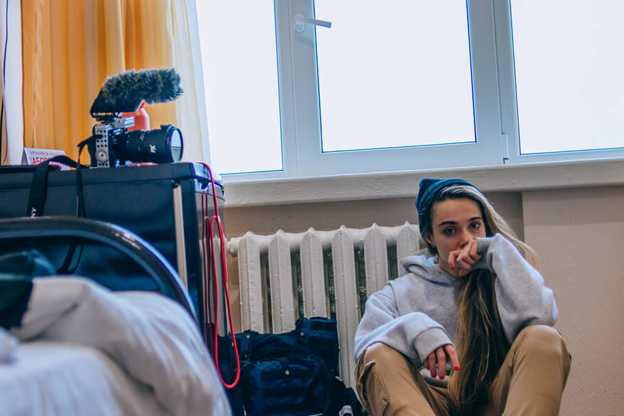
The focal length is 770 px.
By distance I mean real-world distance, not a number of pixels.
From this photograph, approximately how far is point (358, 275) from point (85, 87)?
1.05 m

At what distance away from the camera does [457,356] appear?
194 centimetres

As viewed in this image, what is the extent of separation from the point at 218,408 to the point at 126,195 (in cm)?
85

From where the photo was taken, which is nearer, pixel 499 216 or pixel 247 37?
pixel 499 216

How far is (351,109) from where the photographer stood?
9.01 feet

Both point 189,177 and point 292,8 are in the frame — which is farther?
point 292,8

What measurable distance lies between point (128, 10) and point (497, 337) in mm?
1461

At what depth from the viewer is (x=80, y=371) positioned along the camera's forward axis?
72cm

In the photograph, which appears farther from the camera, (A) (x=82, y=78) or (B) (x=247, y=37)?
(B) (x=247, y=37)

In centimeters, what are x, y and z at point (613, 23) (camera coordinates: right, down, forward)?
(101, -62, 272)

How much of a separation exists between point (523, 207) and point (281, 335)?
2.98 feet

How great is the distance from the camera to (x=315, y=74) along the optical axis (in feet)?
8.93

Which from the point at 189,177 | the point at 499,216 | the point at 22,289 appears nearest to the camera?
the point at 22,289

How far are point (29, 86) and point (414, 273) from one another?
1.27 m

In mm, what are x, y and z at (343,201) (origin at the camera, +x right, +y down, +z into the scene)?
(105, -21, 2637)

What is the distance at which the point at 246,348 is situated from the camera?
88.6 inches

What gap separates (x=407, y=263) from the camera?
2280 mm

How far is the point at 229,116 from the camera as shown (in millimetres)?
2721

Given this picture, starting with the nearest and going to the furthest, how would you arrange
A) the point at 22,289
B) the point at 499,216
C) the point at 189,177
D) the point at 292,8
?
the point at 22,289 → the point at 189,177 → the point at 499,216 → the point at 292,8

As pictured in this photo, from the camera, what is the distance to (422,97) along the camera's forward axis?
275 centimetres

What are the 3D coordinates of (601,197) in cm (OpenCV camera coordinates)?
(93, -3, 255)

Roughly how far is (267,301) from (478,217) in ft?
2.53

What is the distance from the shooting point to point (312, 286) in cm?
244
